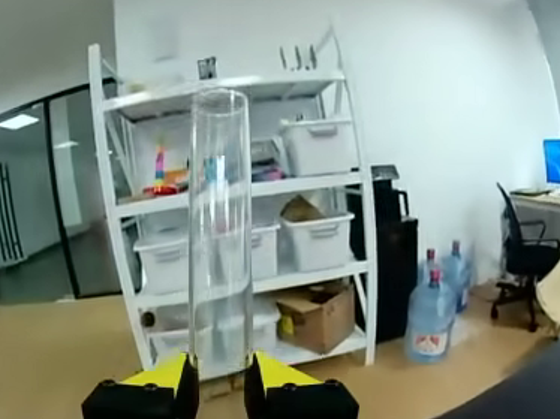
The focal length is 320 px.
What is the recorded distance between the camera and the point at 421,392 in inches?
47.12

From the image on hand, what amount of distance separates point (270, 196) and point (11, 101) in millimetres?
3210

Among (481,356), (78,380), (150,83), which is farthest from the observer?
(78,380)

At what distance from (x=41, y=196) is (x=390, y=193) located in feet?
10.879

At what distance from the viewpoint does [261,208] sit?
1.737 metres

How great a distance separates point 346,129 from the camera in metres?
1.321

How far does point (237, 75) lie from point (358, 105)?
54.8 centimetres

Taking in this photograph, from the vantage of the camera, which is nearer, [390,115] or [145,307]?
[145,307]

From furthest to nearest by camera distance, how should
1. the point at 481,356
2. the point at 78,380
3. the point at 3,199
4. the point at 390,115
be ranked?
1. the point at 3,199
2. the point at 390,115
3. the point at 78,380
4. the point at 481,356

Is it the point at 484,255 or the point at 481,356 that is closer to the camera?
the point at 481,356

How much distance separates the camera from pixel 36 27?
1.886 m

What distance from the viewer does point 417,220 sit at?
1.658 metres

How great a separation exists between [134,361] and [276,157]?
1529 mm

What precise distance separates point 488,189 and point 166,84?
2.365 metres

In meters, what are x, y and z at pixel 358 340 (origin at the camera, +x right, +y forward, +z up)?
(0.431, 1.528, -0.671)

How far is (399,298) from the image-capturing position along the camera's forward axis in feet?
5.539

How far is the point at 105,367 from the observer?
1614 millimetres

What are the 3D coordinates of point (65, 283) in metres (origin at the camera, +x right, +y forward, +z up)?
(-2.341, 2.827, -0.784)

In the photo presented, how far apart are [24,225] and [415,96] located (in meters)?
3.941

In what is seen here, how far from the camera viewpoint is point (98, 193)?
284.0 cm

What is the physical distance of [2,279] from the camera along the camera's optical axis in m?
2.627

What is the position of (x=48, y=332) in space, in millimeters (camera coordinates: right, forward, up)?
(-1962, 2028, -1040)

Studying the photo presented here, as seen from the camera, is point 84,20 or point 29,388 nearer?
point 29,388
